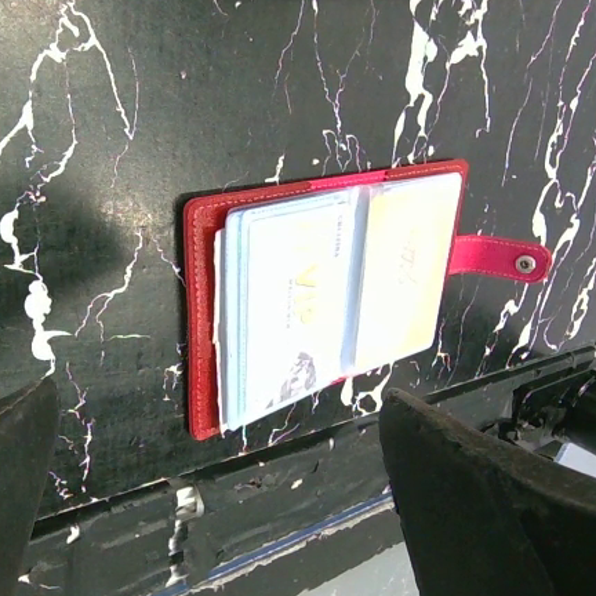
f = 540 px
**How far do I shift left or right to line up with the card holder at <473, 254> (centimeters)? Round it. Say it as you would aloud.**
fourteen centimetres right

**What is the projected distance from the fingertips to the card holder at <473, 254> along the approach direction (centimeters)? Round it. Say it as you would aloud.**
fourteen centimetres

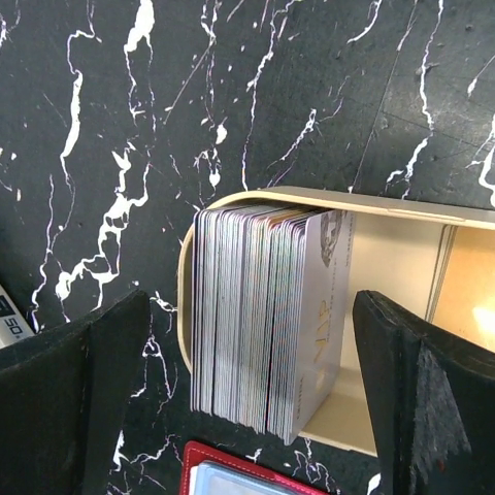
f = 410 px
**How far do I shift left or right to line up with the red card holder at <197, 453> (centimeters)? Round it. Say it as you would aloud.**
four centimetres left

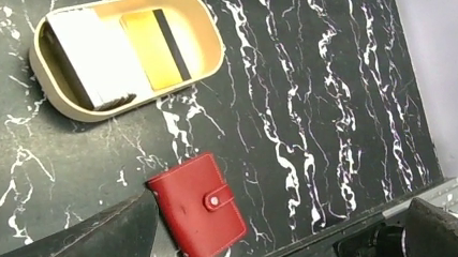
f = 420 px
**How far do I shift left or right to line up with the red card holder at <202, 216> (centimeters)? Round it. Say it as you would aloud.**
nine centimetres left

